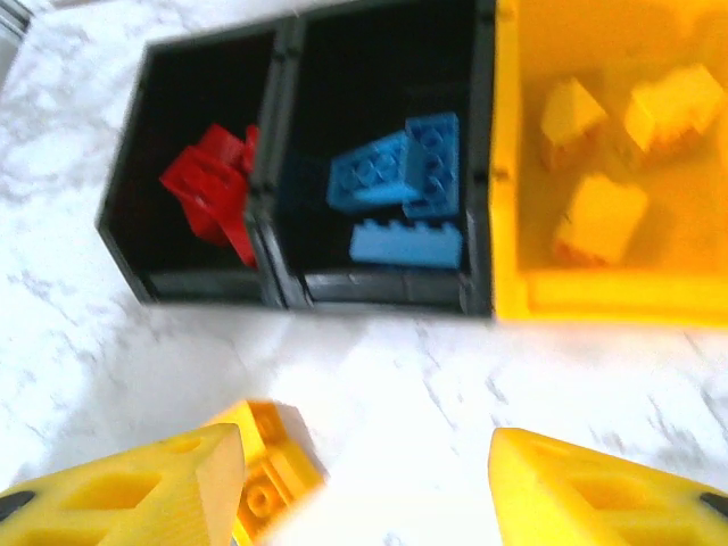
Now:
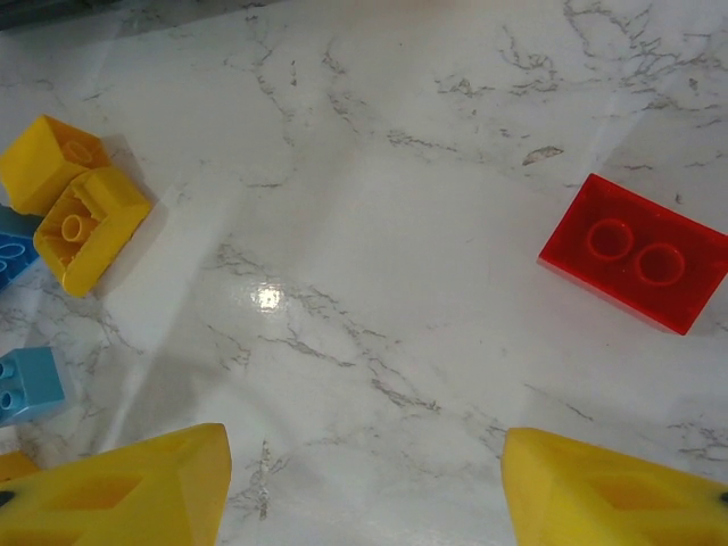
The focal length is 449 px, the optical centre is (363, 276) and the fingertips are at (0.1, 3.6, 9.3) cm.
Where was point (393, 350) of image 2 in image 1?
out of view
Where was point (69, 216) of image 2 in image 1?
[255, 488]
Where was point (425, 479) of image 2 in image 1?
out of view
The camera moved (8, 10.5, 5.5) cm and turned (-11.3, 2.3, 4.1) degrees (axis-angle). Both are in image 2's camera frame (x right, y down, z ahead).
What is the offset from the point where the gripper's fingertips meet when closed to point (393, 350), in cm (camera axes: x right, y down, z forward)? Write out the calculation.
Same point in image 1: out of view, so can't triangulate
Estimated depth ≈ 18.3 cm
Right of the camera = (x − centre x) × depth / focal length = (393 − 363) × 18.3 / 449 = 1.2 cm
Down from the camera = (y − centre y) × depth / focal length = (350 − 276) × 18.3 / 449 = 3.0 cm
Offset = (right, down, depth) − fingertips = (1.2, 3.0, 18.3) − (0.1, 3.6, 9.3) = (1.1, -0.6, 9.0) cm
Between the fingers? no
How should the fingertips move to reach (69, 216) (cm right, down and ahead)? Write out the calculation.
Same point in image 1: (255, 488)
Lens distortion: small
With the camera's turn undone = (255, 488) rotated by (11.3, -2.3, -4.1) degrees = (256, 396)
Parallax in x = 256 − 69 = 187 px
Pixels from centre = 256 − 363 = -107 px
Depth = (focal length × move right − pixels from centre × move ahead) / parallax = (449 × 8 − (-107) × 5.5) / 187 = (3592 − (-588.5)) / 187 = 4180.5 / 187 = 22.4 cm
Right of the camera = (x − centre x) × depth / focal length = (69 − 363) × 22.4 / 449 = -14.7 cm
Down from the camera = (y − centre y) × depth / focal length = (216 − 276) × 22.4 / 449 = -3.0 cm
Offset = (right, down, depth) − fingertips = (-14.7, -3.0, 22.4) − (0.1, 3.6, 9.3) = (-14.8, -6.6, 13.1) cm
Between the fingers? no
